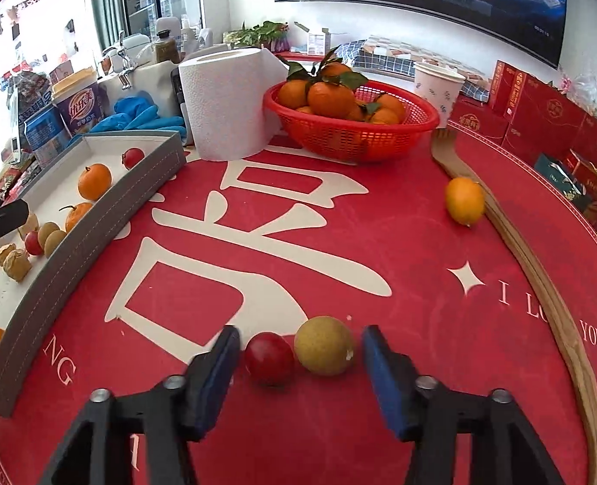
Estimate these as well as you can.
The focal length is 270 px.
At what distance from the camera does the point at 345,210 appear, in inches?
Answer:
7.4 inches, roughly.
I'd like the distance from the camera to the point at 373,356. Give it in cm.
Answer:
Its depth is about 9.2 centimetres.
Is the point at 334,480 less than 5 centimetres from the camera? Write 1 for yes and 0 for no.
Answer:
0
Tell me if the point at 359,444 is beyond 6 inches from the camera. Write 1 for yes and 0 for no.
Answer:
0
